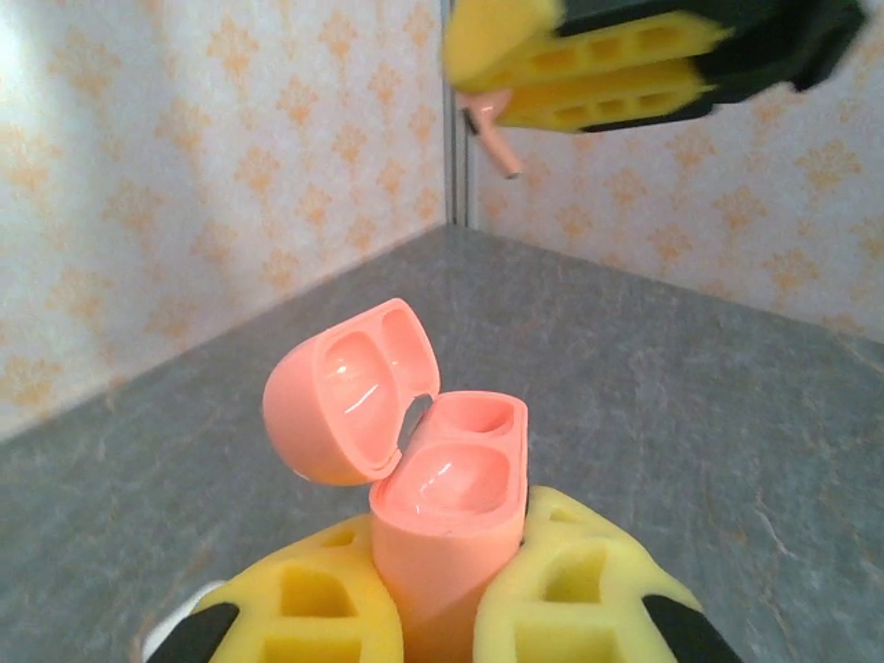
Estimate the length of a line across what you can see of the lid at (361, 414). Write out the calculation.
Real size ≈ 2.1 cm
Edge pixels: (323, 333), (389, 474)
Size in pixels = √((389 − 323)² + (474 − 333)²) = 156 px
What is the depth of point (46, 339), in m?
0.496
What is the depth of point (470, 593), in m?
0.066
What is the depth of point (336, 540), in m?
0.078
